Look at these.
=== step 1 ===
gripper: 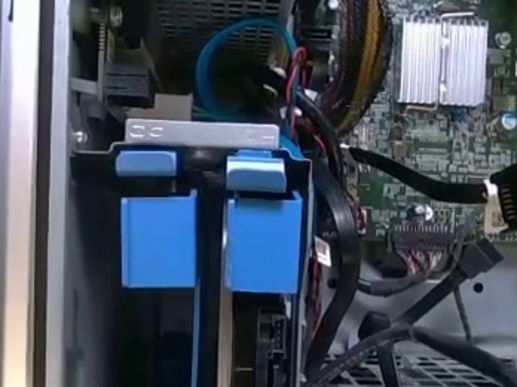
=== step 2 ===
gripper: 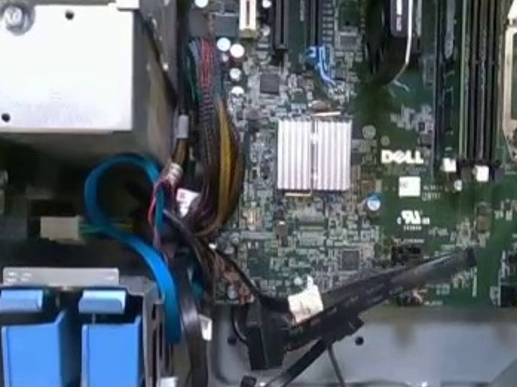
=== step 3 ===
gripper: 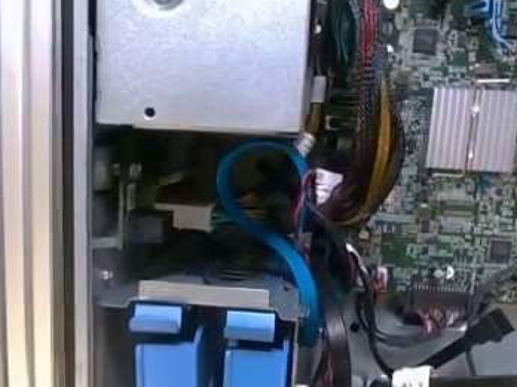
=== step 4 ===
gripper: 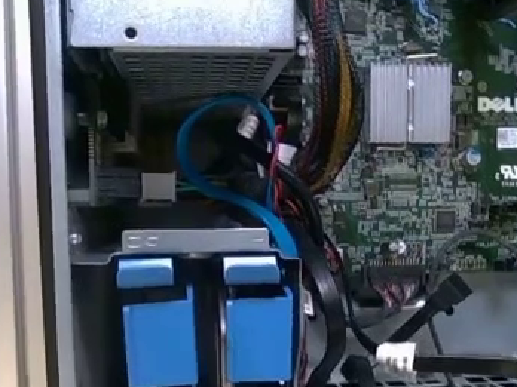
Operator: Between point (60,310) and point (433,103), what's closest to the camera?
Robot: Point (60,310).
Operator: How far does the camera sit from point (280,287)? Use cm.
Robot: Roughly 18.0 centimetres.
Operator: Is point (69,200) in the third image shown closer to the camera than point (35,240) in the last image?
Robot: Yes.
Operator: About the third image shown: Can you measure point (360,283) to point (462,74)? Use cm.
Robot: Roughly 12.1 centimetres.
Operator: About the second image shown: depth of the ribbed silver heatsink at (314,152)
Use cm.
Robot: Roughly 35.4 centimetres.
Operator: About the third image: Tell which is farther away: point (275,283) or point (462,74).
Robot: Point (462,74).
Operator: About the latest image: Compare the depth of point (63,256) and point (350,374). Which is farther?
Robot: Point (350,374).
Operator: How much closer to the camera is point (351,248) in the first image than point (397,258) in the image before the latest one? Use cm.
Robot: 11.8 centimetres.
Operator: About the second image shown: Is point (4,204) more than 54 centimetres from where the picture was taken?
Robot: No.
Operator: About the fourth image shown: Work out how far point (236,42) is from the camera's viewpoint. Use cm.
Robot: Roughly 16.8 centimetres.
